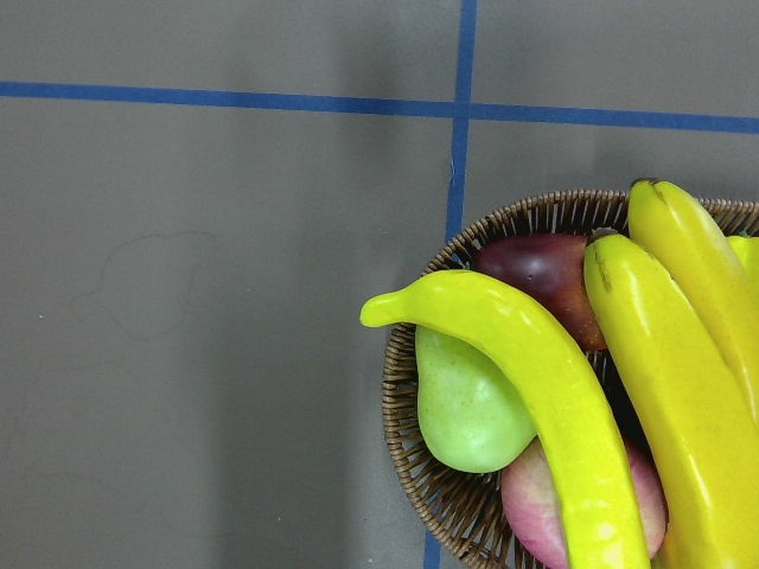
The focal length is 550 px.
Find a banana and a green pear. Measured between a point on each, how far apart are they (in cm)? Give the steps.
Banana: pixel (467, 305), depth ≈ 26.5 cm
Green pear: pixel (476, 423), depth ≈ 27.5 cm
Difference in the image plane ≈ 6.0 cm
Depth difference = 27.5 - 26.5 = 1.0 cm
Total distance = √(difference in the image plane² + depth difference²) = √(6.0² + 1.0²) = 6.1 cm
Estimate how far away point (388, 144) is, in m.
0.358
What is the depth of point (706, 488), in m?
0.235
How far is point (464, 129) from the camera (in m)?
0.356
